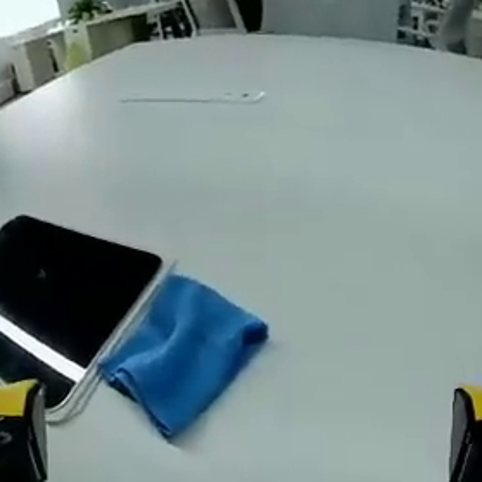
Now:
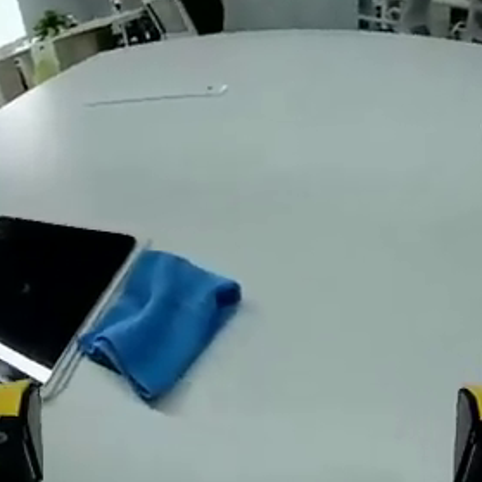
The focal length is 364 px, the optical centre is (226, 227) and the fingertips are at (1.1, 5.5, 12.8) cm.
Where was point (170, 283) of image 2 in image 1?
[196, 315]
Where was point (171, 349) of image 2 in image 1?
[194, 384]
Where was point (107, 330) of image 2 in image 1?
[129, 361]
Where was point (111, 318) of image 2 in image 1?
[133, 346]
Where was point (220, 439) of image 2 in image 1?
[235, 480]
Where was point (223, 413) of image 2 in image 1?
[240, 451]
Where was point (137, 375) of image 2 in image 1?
[157, 411]
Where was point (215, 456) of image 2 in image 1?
out of view
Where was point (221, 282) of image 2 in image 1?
[250, 321]
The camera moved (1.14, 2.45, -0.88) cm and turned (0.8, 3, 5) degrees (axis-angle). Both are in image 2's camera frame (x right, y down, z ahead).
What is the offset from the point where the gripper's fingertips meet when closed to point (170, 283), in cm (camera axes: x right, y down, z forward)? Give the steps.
In image 1: (196, 315)
Lens distortion: small
With the camera's turn undone = (196, 315) rotated by (-0.8, -3, -5) degrees = (185, 324)
Parallax in y = 324 - 283 = 41 px
Pixels from centre = 324 - 227 = 97 px
Depth = (focal length * move down - pixels from centre * move ahead) / parallax = (364 * 2.45 - 97 * (-0.88)) / 41 = (891.8 - (-85.36)) / 41 = 977.16 / 41 = 23.8 cm
Right of the camera = (x - centre x) * depth / focal length = (170 - 226) * 23.8 / 364 = -3.7 cm
Down from the camera = (y - centre y) * depth / focal length = (283 - 227) * 23.8 / 364 = 3.7 cm
Offset = (right, down, depth) - fingertips = (-3.7, 3.7, 23.8) - (1.1, 5.5, 12.8) = (-4.8, -1.8, 11.0) cm
Between the fingers? no
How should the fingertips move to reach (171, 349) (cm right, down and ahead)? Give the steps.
In image 1: (194, 384)
Lens distortion: too large to triangulate
Depth by eye ≈ 20.7 cm
Right of the camera ≈ -3.3 cm
Down from the camera ≈ 7.3 cm
Offset = (right, down, depth) - fingertips = (-3.3, 7.3, 20.7) - (1.1, 5.5, 12.8) = (-4.4, 1.8, 7.9) cm
Between the fingers? no
